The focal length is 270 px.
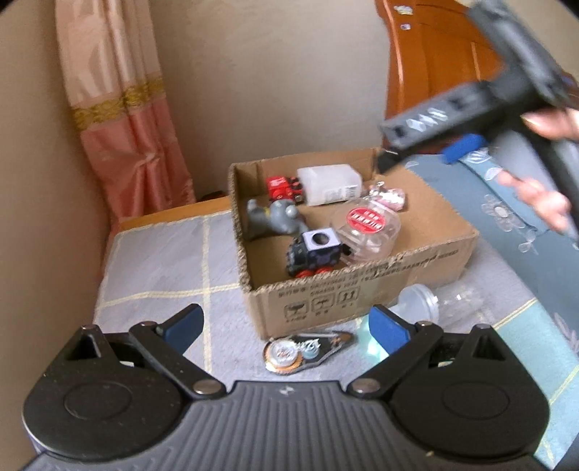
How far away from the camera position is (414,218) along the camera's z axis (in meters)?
0.35

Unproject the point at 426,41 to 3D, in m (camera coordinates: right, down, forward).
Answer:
(0.450, -0.649, 0.599)

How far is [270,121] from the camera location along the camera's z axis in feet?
2.81

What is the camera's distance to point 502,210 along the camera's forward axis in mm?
574

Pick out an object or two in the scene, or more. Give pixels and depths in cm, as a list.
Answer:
- grey checked cloth (156, 261): 33.1 cm
- box (362, 290): 23.2 cm
- flat round-ended metallic trinket (297, 355): 22.9 cm
- tub (329, 184): 37.4 cm

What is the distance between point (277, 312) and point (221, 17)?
861mm

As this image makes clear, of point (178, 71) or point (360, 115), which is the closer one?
point (178, 71)

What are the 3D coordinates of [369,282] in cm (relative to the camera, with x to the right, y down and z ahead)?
(7.3, 3.5, 22.8)

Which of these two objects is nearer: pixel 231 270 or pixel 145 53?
pixel 231 270

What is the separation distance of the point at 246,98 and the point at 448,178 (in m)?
0.69

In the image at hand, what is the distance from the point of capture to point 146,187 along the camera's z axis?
592mm

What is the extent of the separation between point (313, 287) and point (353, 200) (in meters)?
0.21

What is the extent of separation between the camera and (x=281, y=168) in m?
0.41

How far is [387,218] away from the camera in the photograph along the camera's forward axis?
0.30 metres

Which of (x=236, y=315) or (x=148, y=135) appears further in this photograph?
(x=148, y=135)

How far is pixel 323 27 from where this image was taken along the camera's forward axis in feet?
2.18

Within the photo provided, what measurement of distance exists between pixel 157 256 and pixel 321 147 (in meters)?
0.78

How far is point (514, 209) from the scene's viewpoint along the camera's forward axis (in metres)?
0.56
